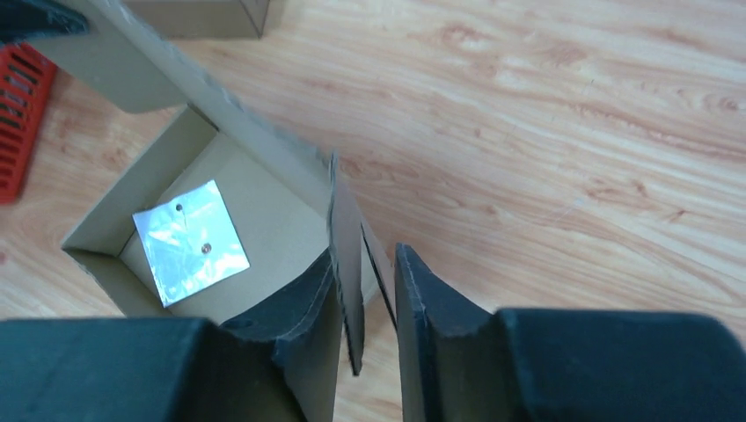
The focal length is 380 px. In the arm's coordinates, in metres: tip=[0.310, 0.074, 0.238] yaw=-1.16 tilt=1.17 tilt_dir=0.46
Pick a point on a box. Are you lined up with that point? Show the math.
Box: pixel (182, 18)
Where the gripper would land if lowered straight down: (392, 294)
Offset right in the image ≈ -0.239 m
Offset up in the image ≈ 0.319 m
Image right, in the arm's axes = (cos(yaw), sin(yaw)) = (cos(-1.16), sin(-1.16)) = (0.399, -0.917)
Image up, in the arm's axes = (-sin(yaw), cos(yaw)) = (0.917, 0.399)
Move = offset right · image right + offset up · image up = -0.239 · (0.399, -0.917) + 0.319 · (0.917, 0.399) = (0.197, 0.346) m
Target = tip + move = (0.310, 0.074) + (0.197, 0.346) = (0.507, 0.420) m
Distance to move = √(0.197² + 0.346²) = 0.398 m
Lined up (within 0.02 m)? 0.398 ≥ 0.02, so no
